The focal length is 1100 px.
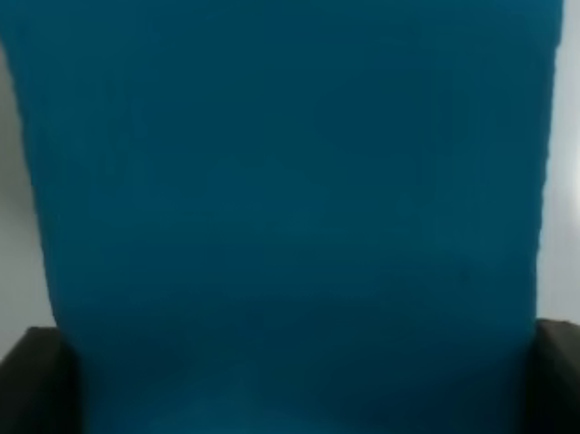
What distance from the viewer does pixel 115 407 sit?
0.122 meters

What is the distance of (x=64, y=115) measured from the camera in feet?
0.363

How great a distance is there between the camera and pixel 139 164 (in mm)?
113

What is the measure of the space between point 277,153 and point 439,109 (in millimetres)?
17

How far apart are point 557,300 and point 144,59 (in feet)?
0.454

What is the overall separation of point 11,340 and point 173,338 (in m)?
0.118

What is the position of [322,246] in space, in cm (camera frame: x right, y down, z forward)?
(0.3, 0.3, 11.7)

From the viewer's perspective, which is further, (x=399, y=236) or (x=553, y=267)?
(x=553, y=267)

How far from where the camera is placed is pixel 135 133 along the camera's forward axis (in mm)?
112

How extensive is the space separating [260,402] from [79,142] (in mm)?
36

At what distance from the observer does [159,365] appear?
0.398 feet

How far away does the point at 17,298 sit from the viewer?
0.733ft

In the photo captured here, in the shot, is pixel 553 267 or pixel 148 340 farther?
pixel 553 267

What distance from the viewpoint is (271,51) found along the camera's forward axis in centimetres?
10.9

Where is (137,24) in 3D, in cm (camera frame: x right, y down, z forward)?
(-1.5, -1.9, 10.8)

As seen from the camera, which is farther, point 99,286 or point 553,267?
point 553,267

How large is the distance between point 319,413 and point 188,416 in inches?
0.57

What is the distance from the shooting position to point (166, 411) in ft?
0.404

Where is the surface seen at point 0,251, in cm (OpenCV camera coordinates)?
(-5.7, 0.7, 21.9)

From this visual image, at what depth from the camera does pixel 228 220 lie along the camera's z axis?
0.379ft

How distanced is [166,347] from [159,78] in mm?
30
